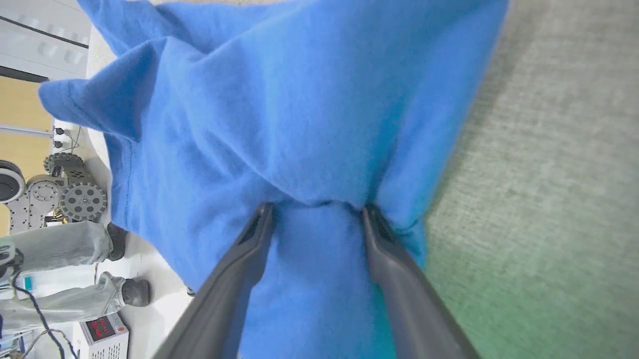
The spot at x=124, y=255 — depth? Roughly is fine.
Somewhere near 128 centimetres.
The spot at x=135, y=99 vs the spot at x=506, y=346, which is nearer the lens?
The spot at x=506, y=346, by the look of it.
Range to the spot at x=537, y=234? Roughly is fine.
I'd say 7 centimetres.
